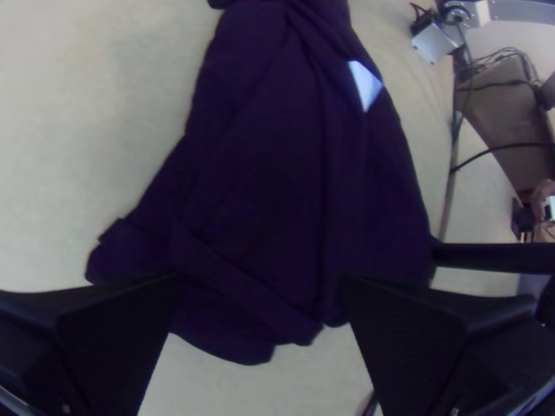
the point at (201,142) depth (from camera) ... 205 millimetres
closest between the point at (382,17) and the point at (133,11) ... the point at (133,11)
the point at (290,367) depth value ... 223 millimetres
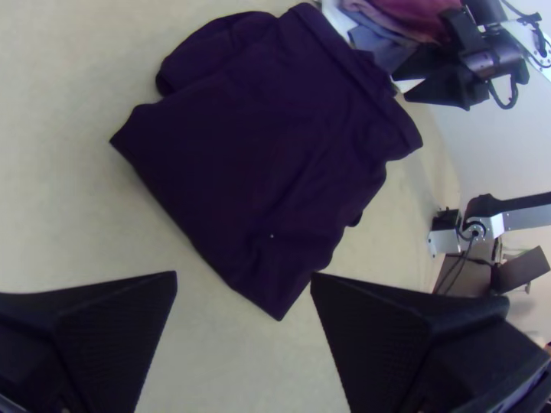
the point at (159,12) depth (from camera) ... 202 millimetres
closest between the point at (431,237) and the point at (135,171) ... the point at (135,171)
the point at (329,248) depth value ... 253 millimetres
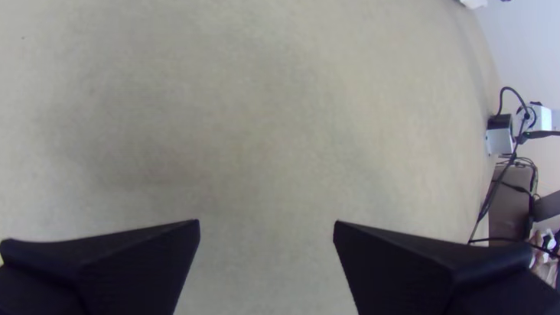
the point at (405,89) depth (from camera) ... 258 millimetres
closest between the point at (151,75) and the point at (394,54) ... the point at (151,75)
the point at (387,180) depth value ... 237 millimetres
